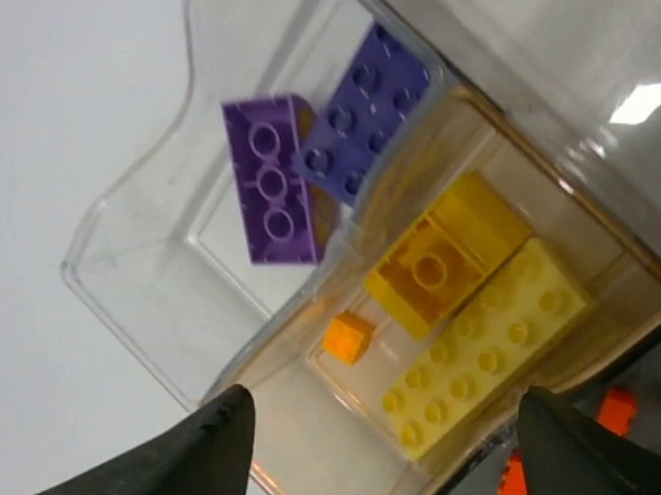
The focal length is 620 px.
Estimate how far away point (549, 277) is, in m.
0.212
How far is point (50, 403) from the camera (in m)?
0.380
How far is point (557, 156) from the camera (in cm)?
15.3
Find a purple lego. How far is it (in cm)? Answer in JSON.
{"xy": [289, 217], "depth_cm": 23.6}
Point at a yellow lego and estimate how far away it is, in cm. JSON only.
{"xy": [468, 233], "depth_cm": 21.1}
